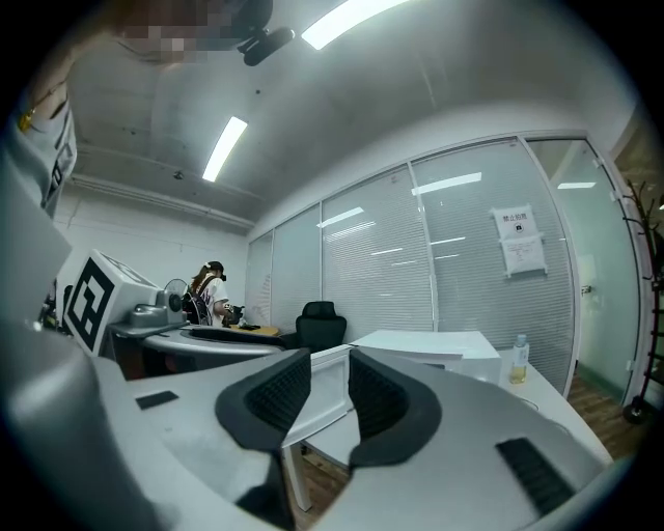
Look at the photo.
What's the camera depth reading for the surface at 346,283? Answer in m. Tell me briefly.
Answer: It's roughly 1.47 m from the lens.
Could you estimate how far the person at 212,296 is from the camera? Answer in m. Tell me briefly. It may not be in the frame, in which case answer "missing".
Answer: Depth: 0.99 m.
